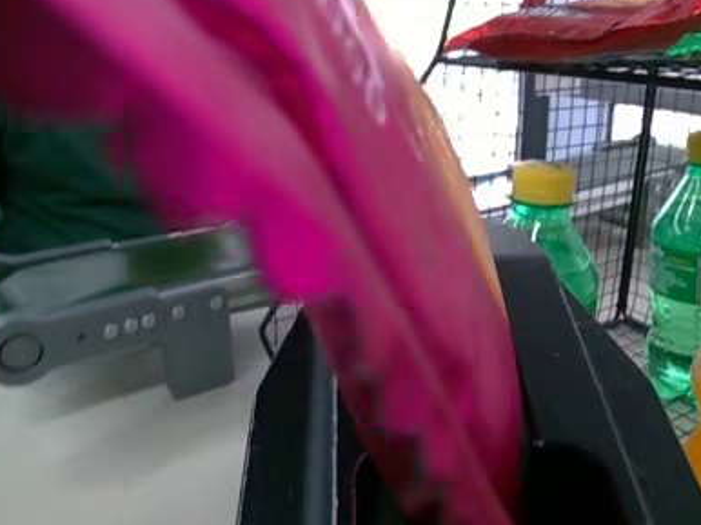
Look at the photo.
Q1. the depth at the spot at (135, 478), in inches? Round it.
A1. Approx. 15 inches.

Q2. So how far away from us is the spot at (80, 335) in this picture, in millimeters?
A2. Approx. 394 millimeters.

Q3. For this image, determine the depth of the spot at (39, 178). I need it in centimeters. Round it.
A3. Approx. 85 centimeters.

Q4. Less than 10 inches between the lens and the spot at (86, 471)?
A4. No.

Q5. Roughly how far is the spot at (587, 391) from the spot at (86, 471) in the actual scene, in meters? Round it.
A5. Approx. 0.37 meters.

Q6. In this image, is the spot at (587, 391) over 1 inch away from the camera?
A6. Yes.

